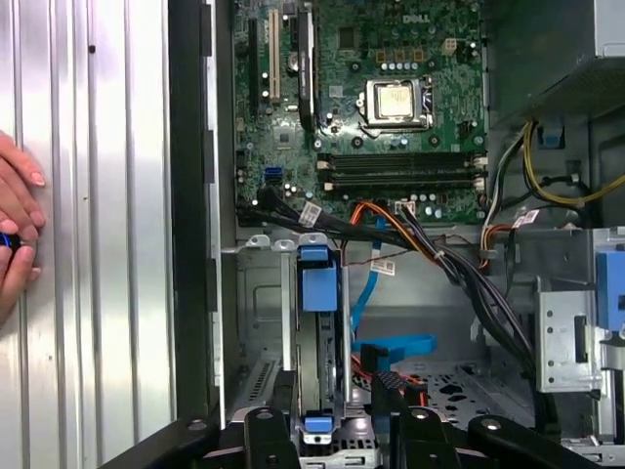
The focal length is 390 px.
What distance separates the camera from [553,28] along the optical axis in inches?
10.94

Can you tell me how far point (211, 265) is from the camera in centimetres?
23.0

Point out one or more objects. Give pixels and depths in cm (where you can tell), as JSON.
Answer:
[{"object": "green motherboard", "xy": [390, 97], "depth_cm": 37.6}, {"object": "disk", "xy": [318, 283], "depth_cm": 24.1}, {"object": "table", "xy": [107, 195], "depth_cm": 40.6}, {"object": "blue cable", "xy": [367, 292]}]

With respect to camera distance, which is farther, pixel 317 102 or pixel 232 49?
pixel 232 49

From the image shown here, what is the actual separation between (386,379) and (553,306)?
0.485 feet

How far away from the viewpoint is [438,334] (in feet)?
1.300

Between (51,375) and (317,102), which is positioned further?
(51,375)

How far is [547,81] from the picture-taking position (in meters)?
0.286

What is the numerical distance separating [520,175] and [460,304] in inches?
5.64

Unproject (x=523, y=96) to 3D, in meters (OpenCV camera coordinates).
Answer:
(0.179, -0.121, 0.322)

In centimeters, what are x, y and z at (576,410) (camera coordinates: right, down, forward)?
(17.3, 11.1, 24.9)

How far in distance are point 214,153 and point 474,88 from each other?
11.08 inches

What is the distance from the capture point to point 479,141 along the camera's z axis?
0.376 meters

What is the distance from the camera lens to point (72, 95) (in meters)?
0.408

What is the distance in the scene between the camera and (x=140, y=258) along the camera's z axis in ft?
1.325

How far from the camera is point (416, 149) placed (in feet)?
1.244

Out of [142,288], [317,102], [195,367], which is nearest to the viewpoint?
[195,367]

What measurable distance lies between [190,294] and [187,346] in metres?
0.030
